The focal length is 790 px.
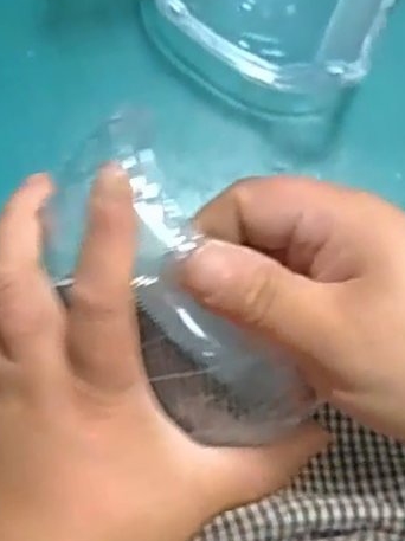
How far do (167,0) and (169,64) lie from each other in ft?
0.13

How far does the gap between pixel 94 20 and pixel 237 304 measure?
25.2cm

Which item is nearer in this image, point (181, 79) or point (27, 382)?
point (27, 382)

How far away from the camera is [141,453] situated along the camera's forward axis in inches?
10.96

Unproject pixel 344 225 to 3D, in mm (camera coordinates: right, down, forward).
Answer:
(44, -14, 260)

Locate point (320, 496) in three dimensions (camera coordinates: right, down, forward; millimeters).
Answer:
(78, 152, 542)

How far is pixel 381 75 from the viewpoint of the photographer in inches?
17.35

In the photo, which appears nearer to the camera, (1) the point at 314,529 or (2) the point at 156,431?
(2) the point at 156,431

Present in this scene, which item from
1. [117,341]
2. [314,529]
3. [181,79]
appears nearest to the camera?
[117,341]

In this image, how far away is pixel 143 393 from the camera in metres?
0.28

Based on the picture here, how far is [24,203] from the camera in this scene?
303mm

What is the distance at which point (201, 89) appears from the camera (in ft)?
1.41

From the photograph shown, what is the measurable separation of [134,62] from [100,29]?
0.03 metres

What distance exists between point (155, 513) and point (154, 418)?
34 mm

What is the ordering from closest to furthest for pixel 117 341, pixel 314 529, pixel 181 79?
pixel 117 341 < pixel 181 79 < pixel 314 529

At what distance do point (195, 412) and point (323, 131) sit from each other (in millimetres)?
196

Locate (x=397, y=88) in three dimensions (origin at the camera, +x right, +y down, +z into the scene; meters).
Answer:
(0.102, -0.097, 0.441)

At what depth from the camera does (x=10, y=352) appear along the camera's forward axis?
29.5cm

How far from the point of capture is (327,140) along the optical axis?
42.8 centimetres

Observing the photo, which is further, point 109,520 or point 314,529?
point 314,529

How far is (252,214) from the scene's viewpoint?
0.28 m

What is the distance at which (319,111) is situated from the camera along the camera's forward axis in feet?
1.42

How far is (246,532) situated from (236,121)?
0.27 metres
